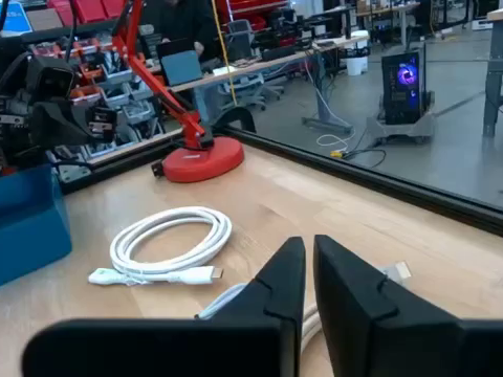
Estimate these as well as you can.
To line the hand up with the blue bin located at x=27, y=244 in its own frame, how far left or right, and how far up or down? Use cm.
To center the blue bin located at x=27, y=244 on the tool axis, the gripper moves 30 cm left and 15 cm down.
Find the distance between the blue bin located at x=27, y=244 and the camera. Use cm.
The range from the camera to the blue bin is 40 cm.
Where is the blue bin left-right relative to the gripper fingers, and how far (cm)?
Compared with the fingertips, the blue bin sits off to the side by 30 cm left.
